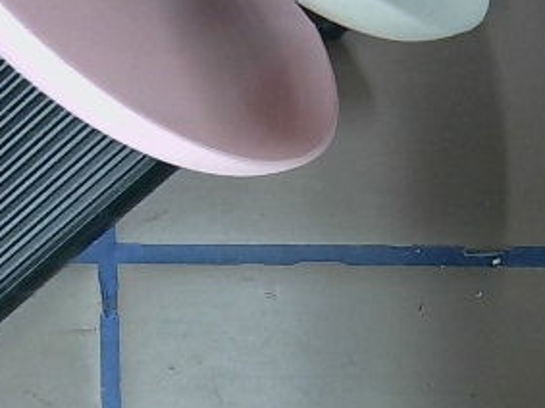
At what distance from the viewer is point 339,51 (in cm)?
42.9

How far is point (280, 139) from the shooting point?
0.330 meters

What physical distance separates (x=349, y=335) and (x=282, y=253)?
5.3 centimetres

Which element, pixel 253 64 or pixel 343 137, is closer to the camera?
pixel 253 64

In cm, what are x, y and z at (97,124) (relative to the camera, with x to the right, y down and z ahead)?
(-5.3, -2.4, 27.5)

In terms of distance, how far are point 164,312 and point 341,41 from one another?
157 millimetres

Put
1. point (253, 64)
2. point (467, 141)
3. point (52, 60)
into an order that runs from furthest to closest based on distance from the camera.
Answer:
point (467, 141) > point (253, 64) > point (52, 60)

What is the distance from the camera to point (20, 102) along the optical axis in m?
0.430

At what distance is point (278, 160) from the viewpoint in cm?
30.9

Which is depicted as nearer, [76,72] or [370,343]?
[76,72]

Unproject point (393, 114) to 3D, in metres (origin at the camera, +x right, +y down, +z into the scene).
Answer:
(0.058, -0.042, 0.429)

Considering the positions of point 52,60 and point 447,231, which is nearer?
point 52,60

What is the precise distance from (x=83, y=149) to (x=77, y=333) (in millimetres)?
94

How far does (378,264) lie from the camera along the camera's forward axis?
43.3 centimetres

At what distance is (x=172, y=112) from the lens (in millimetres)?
290

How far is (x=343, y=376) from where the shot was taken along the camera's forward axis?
0.438 meters

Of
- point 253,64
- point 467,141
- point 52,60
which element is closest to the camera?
point 52,60

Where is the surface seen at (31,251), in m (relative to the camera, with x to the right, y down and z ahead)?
(-0.116, 0.023, 0.433)

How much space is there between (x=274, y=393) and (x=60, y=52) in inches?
9.35

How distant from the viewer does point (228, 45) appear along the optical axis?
0.382 m

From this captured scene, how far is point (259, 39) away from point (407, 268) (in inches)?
5.11

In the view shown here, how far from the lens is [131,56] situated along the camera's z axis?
31.5cm

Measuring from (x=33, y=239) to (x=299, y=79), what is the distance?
6.04 inches
